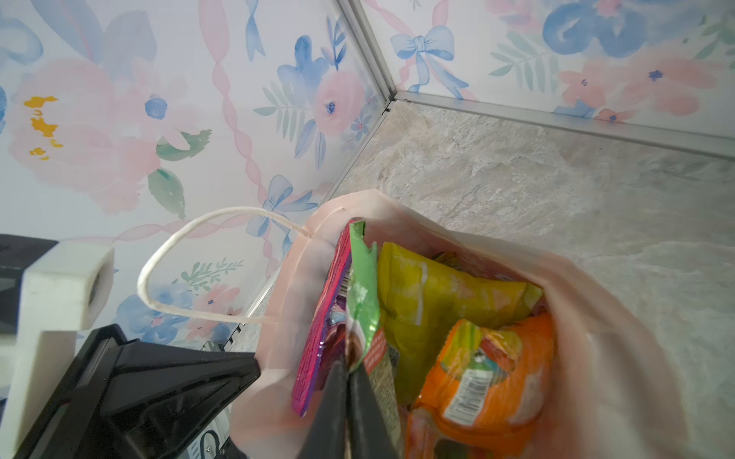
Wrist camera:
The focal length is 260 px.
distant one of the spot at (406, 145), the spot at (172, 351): The spot at (406, 145).
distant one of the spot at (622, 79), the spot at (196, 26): The spot at (196, 26).
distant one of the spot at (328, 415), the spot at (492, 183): The spot at (492, 183).
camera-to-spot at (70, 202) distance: 36 cm.
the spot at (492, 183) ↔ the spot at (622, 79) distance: 18 cm.
